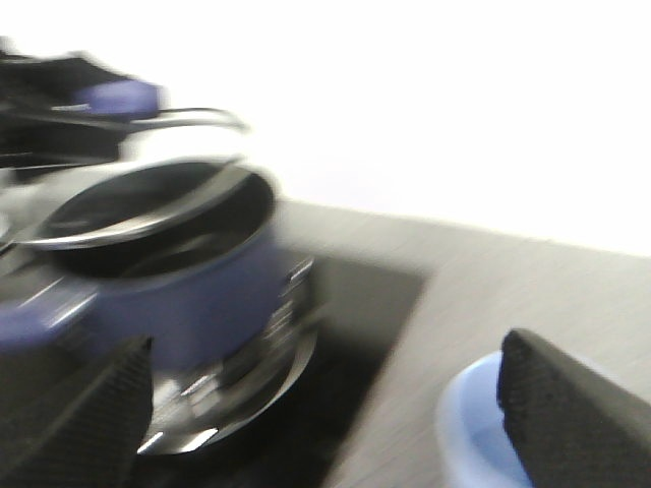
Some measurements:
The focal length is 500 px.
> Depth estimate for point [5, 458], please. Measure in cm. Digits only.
6.5
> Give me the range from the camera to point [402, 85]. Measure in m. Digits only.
0.510
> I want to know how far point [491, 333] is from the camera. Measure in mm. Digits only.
421
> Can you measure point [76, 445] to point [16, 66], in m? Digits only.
0.334
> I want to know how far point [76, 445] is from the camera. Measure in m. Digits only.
0.076
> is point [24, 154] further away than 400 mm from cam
no
